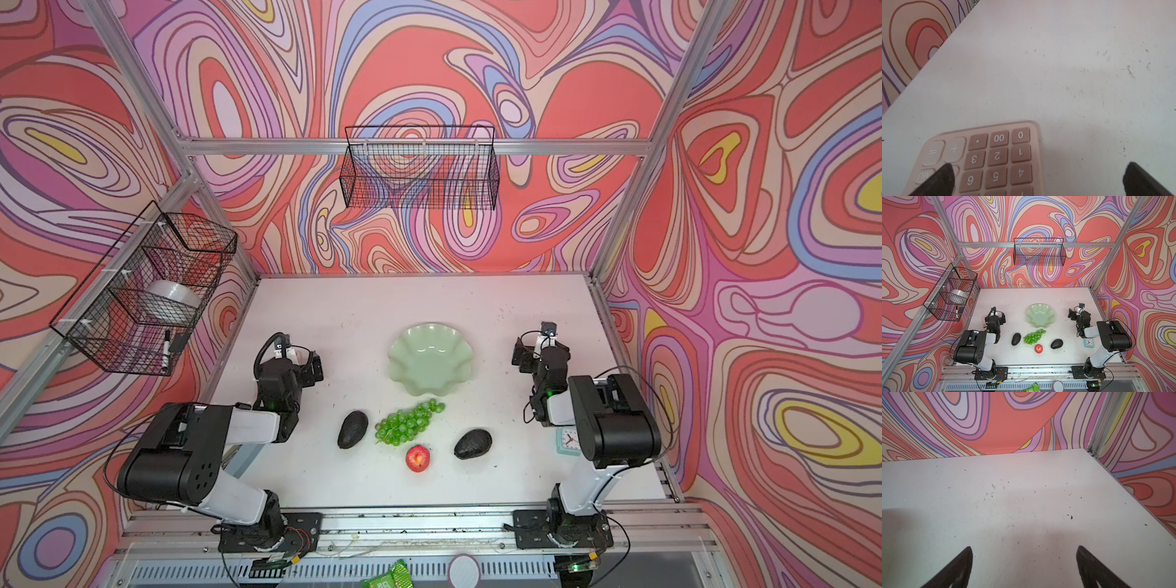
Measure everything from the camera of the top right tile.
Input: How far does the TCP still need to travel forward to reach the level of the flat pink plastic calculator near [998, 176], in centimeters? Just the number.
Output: 3.5
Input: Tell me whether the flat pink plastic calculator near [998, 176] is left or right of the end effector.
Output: left
